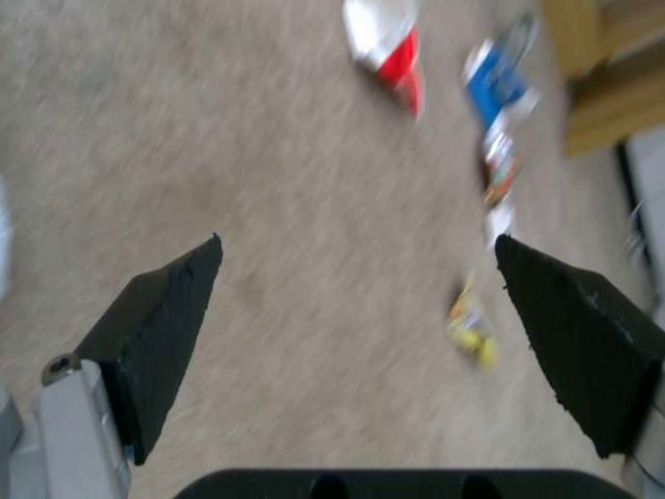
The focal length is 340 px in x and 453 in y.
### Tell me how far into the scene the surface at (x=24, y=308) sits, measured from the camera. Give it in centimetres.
18.9

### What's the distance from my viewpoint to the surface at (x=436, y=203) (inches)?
18.5

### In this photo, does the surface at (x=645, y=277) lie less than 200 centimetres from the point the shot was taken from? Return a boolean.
True

